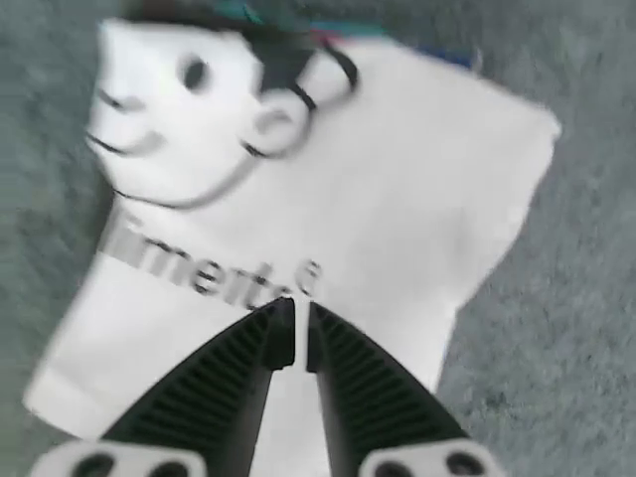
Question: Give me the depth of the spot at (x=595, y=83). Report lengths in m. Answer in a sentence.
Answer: The z-distance from the camera to the spot at (x=595, y=83) is 0.260 metres.

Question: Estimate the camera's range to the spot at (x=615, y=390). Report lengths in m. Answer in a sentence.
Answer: The spot at (x=615, y=390) appears at a camera distance of 0.294 metres.

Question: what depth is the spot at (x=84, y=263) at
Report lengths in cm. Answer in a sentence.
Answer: The depth of the spot at (x=84, y=263) is 22.7 centimetres.

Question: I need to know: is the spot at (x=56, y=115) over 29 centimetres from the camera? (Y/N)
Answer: N

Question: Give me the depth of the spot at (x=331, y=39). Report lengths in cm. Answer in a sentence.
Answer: From the viewpoint of this photo, the spot at (x=331, y=39) is 22.4 centimetres away.

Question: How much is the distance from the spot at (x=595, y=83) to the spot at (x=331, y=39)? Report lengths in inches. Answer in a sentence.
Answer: The estimated distance from the spot at (x=331, y=39) to the spot at (x=595, y=83) is 6.2 inches.

